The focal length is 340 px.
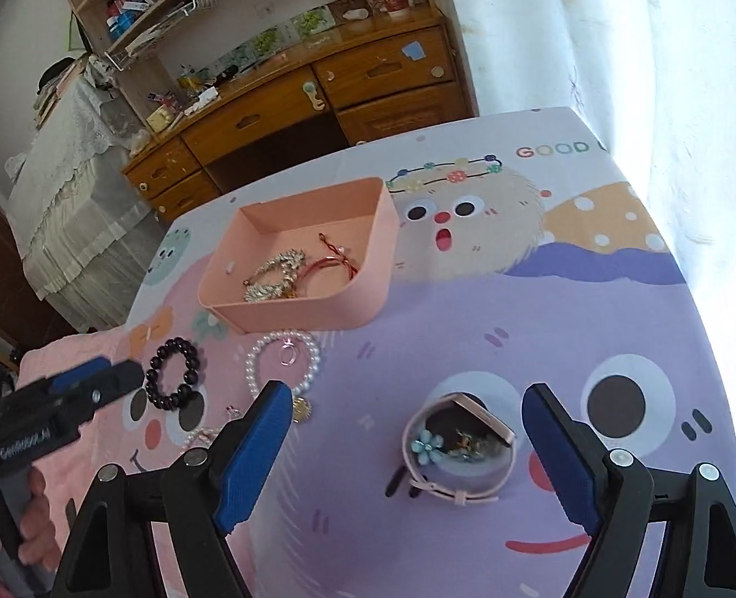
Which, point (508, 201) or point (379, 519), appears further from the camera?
point (508, 201)

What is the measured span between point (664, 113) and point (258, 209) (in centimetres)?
37.5

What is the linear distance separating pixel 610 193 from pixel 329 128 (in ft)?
2.711

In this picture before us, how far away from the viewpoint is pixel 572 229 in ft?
0.771

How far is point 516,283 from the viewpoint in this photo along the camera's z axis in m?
0.231

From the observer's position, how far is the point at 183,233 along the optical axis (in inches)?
19.61

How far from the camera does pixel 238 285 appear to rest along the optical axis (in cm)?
33.9

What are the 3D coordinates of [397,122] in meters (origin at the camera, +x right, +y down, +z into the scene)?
(0.068, -0.473, 0.831)

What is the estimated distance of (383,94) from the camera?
76.8cm

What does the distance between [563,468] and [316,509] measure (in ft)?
0.589

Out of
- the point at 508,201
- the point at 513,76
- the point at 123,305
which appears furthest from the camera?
the point at 123,305

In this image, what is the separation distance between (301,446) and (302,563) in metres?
0.086

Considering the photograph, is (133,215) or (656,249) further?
(133,215)

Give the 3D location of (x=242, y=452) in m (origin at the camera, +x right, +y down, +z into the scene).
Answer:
(-0.033, 0.038, 0.077)

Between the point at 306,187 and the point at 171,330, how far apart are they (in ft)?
0.797

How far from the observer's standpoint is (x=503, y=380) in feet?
0.648

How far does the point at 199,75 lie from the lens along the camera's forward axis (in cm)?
113.8

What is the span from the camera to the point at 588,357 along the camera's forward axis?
18.1 cm

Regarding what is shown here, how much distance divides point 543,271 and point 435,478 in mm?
163

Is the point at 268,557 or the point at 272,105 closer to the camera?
the point at 268,557

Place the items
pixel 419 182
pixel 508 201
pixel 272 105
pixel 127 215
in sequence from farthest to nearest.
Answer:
pixel 127 215
pixel 272 105
pixel 419 182
pixel 508 201

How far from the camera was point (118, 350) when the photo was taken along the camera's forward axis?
1.334 ft

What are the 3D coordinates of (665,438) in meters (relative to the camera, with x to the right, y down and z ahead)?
(0.173, 0.084, 0.132)
